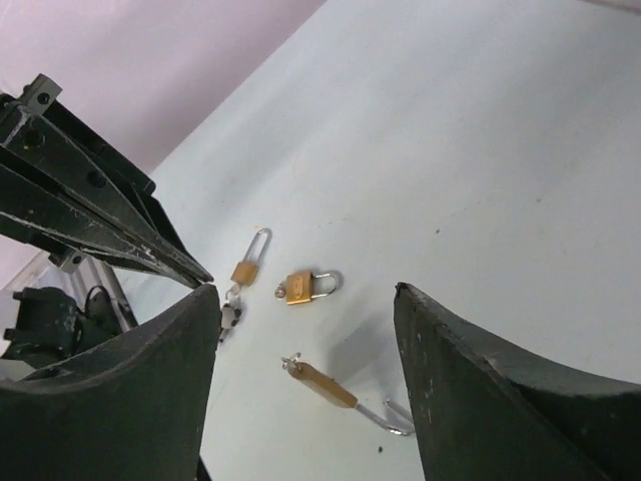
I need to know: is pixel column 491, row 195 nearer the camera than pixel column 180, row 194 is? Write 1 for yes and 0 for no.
1
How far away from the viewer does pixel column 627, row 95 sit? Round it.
46 cm
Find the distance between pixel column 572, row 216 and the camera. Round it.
43 cm
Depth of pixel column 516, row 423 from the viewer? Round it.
6 cm
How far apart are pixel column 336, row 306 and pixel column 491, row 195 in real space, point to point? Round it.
21 cm
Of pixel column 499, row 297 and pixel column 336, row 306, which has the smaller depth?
Pixel column 499, row 297
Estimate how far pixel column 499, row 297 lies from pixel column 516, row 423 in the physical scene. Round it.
39 cm
